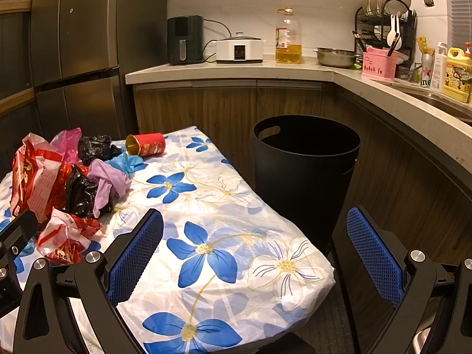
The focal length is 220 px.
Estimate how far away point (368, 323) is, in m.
0.46
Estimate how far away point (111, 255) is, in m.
0.07
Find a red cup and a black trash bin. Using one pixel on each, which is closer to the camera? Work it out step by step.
Red cup: at (139, 145), depth ≈ 43.9 cm
Black trash bin: at (303, 165), depth ≈ 35.6 cm
Compare the depths: 35.6 < 43.9
Closer: black trash bin
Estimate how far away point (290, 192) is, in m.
0.39
